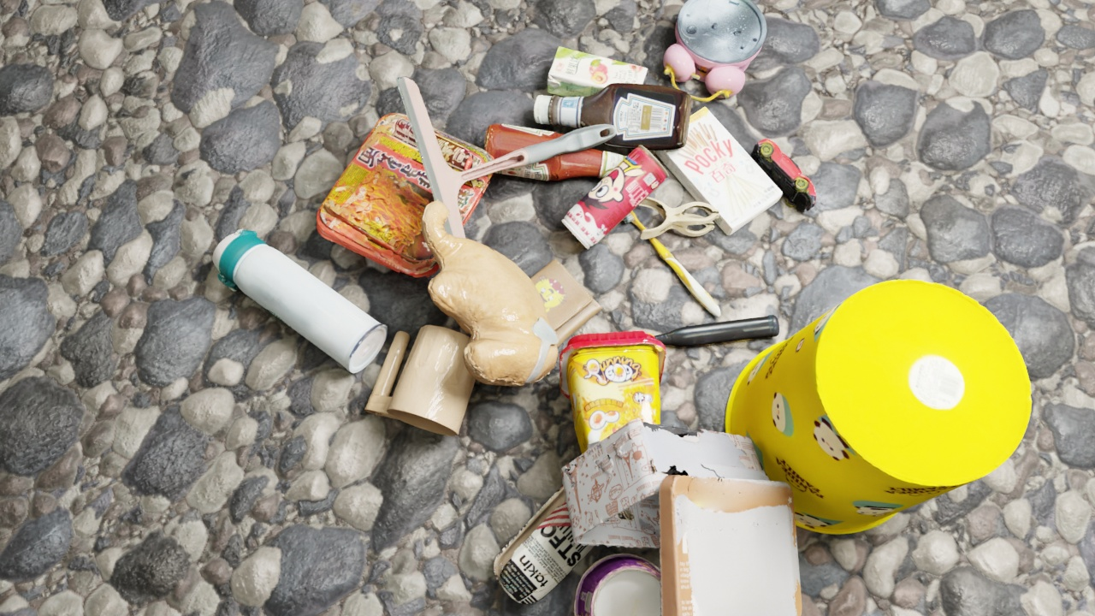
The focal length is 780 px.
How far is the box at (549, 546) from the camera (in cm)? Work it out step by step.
Edges: (569, 512), (500, 585)
Physical span parallel to the image plane ~ 11.0 cm
Span in pixels = sqrt((569 - 500)**2 + (585 - 512)**2) = 100 px
Depth = focal length * physical span / span in pixels = 780 * 11.0 / 100 = 85.8 cm
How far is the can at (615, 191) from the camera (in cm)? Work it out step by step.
Edges: (573, 235), (656, 158)
Physical span parallel to the image plane ~ 13.8 cm
Span in pixels = sqrt((656 - 573)**2 + (235 - 158)**2) = 113 px
Depth = focal length * physical span / span in pixels = 780 * 13.8 / 113 = 95.3 cm
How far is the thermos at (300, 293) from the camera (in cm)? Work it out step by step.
Edges: (218, 242), (377, 355)
Physical span parallel to the image plane ~ 23.1 cm
Span in pixels = sqrt((377 - 218)**2 + (355 - 242)**2) = 195 px
Depth = focal length * physical span / span in pixels = 780 * 23.1 / 195 = 92.4 cm
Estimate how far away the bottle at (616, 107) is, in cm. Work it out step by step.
Edges: (533, 113), (689, 118)
Physical span parallel to the image plane ~ 19.6 cm
Span in pixels = sqrt((689 - 533)**2 + (118 - 113)**2) = 156 px
Depth = focal length * physical span / span in pixels = 780 * 19.6 / 156 = 98.0 cm
